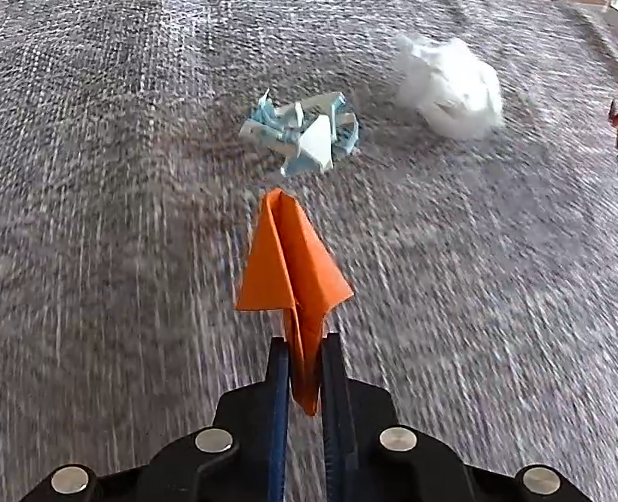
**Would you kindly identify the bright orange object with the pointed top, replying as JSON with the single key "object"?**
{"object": "folded piece of paper"}

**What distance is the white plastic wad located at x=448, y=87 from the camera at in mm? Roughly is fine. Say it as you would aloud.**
One hundred sixty-three millimetres.

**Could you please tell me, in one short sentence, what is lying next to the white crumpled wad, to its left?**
A crumpled light blue and white piece, which looks like paper, is lying to the left of the white wad.

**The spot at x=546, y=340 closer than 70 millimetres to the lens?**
No.

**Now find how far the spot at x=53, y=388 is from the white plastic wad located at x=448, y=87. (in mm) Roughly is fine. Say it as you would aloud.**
One hundred seventy-four millimetres.

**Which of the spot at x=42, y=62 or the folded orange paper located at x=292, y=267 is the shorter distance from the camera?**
The folded orange paper located at x=292, y=267.

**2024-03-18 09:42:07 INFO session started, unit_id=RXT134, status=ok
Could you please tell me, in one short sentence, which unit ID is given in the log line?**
The unit ID is RXT134.

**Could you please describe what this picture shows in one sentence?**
A black gripper holds a folded orange piece of paper above a grey textured fabric surface, with a crumpled light blue and white piece and a white wad lying further back.

